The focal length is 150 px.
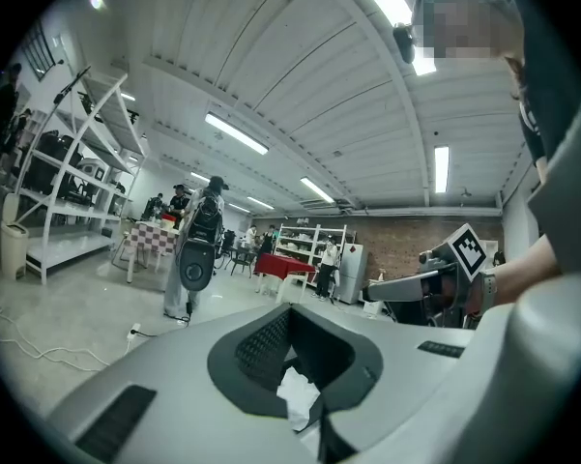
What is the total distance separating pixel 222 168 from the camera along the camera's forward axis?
14.228 ft

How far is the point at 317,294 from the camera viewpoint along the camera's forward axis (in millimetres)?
3693

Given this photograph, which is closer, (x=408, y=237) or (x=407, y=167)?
(x=407, y=167)

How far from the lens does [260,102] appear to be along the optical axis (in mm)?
1817

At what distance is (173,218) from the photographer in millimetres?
1754

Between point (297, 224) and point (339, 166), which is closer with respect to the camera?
point (339, 166)

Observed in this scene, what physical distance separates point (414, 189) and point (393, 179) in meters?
0.69

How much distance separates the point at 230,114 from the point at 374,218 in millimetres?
4491

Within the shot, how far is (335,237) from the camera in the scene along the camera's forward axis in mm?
4639

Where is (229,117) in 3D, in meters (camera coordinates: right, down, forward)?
(-1.072, -1.982, 2.027)

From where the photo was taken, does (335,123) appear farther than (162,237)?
Yes

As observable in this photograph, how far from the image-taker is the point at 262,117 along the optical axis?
210.5cm

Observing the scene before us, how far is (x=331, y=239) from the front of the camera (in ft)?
12.57

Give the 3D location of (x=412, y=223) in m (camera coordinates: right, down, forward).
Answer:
(3.288, -0.193, 3.260)

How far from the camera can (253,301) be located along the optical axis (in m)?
2.42

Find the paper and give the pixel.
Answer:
[297,397]

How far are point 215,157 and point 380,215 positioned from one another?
4991 millimetres

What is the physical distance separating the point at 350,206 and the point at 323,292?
2.75m
